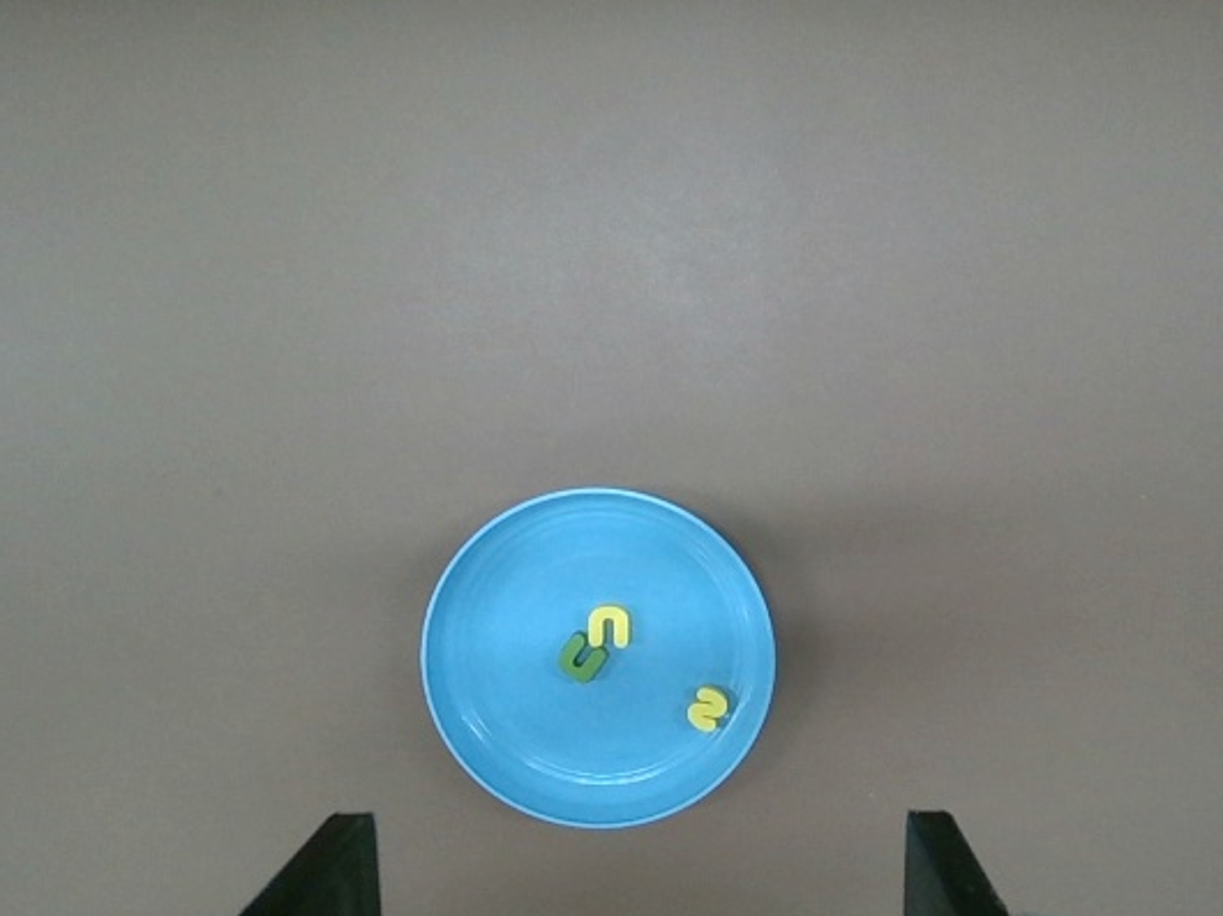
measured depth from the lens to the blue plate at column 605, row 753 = 20.8 inches
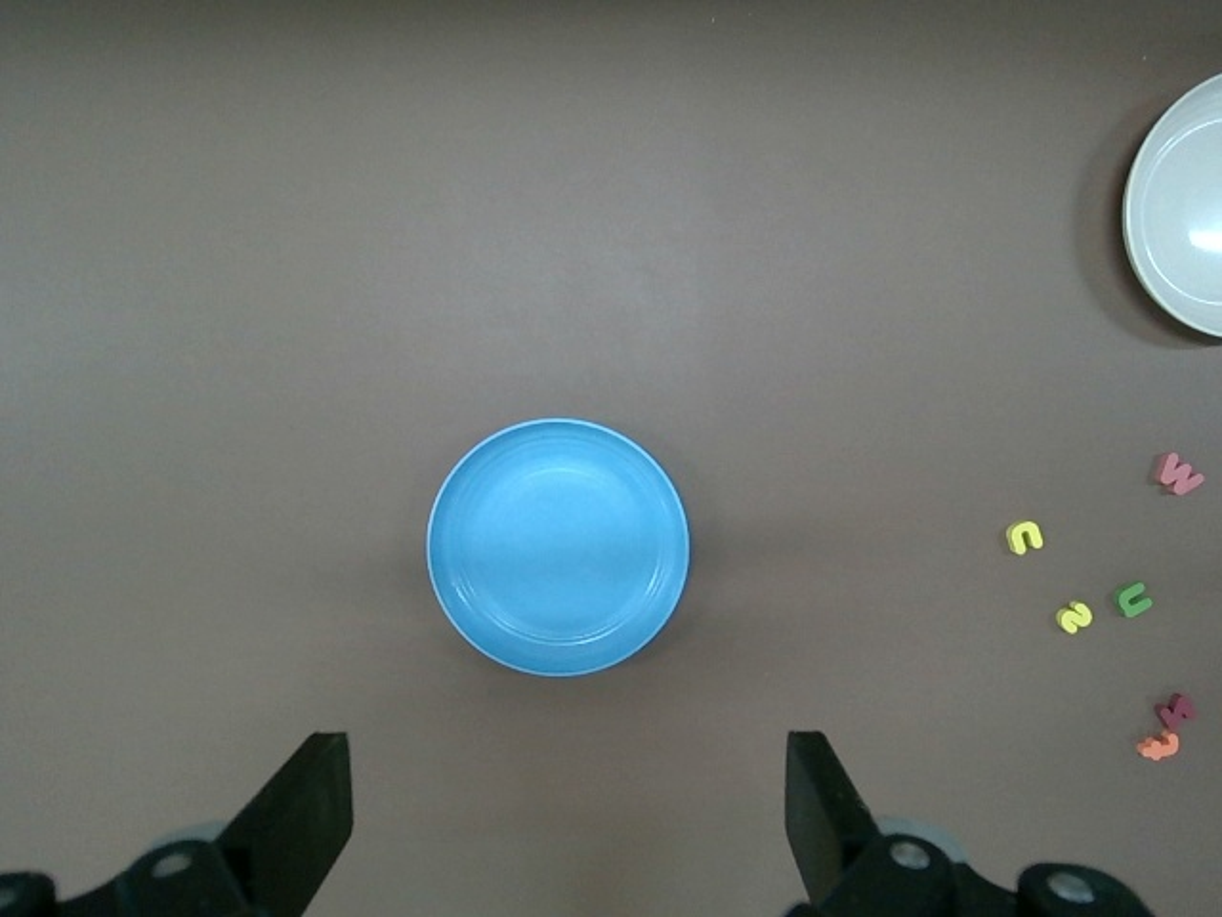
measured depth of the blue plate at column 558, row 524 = 22.7 inches
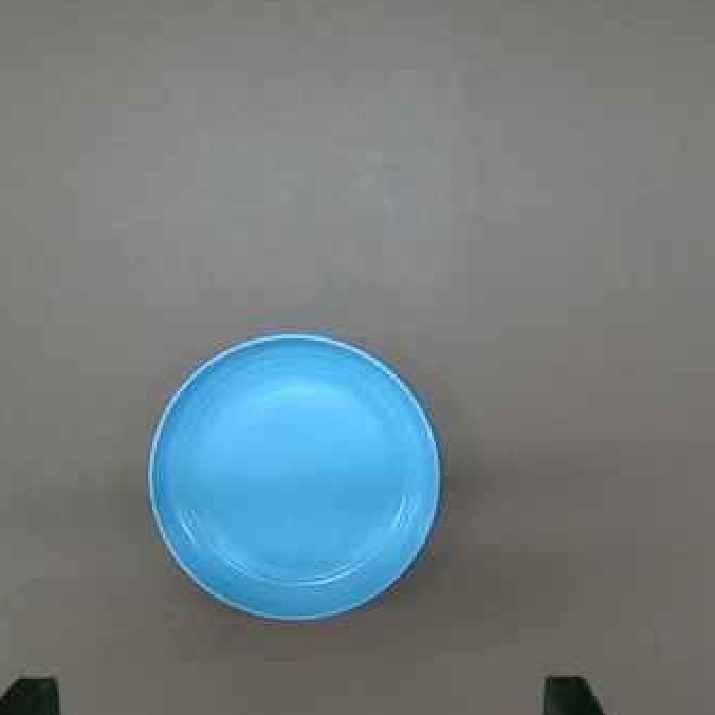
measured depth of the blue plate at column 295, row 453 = 22.8 inches
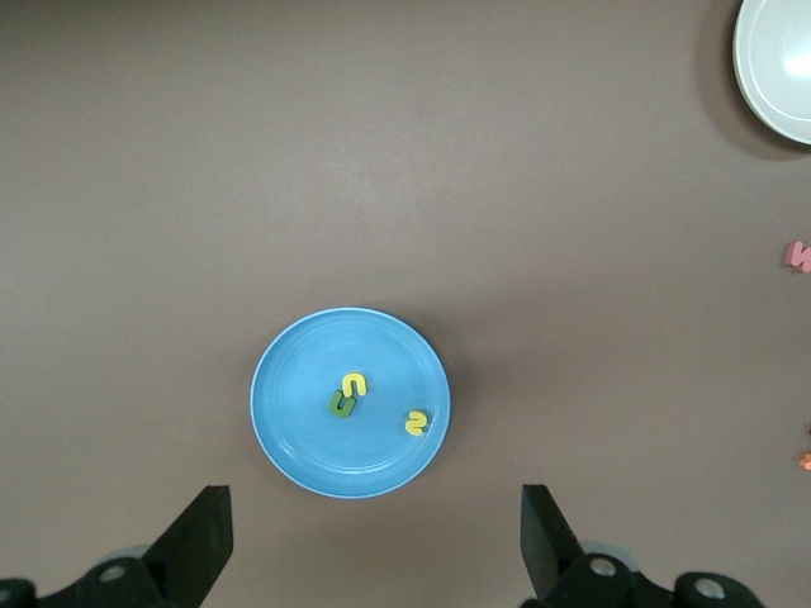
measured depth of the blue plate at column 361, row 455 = 20.3 inches
